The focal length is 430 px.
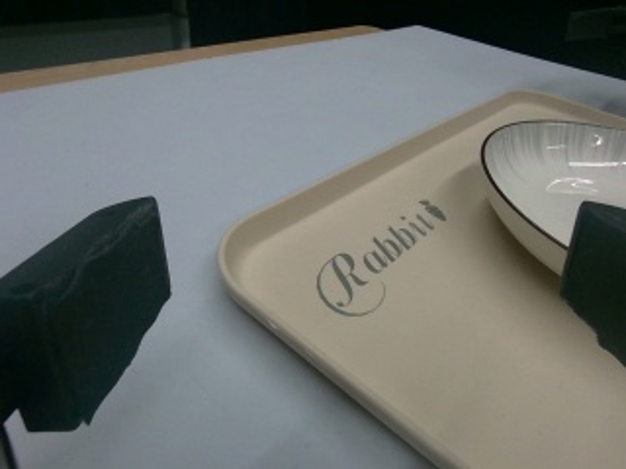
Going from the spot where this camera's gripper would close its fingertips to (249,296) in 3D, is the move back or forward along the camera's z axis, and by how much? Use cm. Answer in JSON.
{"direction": "forward", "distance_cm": 5.2}

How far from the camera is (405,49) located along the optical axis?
20.95 inches

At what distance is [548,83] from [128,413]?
536 mm

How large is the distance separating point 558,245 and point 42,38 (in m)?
1.779

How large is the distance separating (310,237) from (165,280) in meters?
0.124

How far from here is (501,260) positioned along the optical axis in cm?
20.5

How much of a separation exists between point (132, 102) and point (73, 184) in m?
0.119

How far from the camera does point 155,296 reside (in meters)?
0.083

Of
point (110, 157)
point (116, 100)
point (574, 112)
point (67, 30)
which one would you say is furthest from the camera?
point (67, 30)

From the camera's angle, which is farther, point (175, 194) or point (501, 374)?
point (175, 194)

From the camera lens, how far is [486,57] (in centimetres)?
54.6

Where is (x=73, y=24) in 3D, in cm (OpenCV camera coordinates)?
(-82.2, -72.3, 149.3)

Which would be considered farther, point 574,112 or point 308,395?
point 574,112

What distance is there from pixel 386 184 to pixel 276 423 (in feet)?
0.527

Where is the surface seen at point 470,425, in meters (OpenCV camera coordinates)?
(0.051, 0.062, 0.135)

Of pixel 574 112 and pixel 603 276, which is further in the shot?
pixel 574 112

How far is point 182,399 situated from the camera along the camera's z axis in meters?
0.134

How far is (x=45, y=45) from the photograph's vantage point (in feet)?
4.878

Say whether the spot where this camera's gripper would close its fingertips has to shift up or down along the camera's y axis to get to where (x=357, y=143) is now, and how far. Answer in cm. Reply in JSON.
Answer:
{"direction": "up", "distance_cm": 6.0}

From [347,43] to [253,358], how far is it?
47.1cm

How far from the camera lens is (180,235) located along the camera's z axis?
0.199 m

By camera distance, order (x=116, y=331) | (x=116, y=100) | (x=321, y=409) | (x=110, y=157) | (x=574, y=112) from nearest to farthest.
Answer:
(x=116, y=331)
(x=321, y=409)
(x=110, y=157)
(x=116, y=100)
(x=574, y=112)

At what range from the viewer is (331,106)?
13.89 inches

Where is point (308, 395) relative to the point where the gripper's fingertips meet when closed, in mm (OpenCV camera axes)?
(-12, 58, 33)

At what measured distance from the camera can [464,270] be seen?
0.196 m

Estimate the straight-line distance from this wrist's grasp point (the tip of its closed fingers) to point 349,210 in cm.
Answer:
12.1

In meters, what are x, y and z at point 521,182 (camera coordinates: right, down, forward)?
(0.128, -0.032, 0.253)
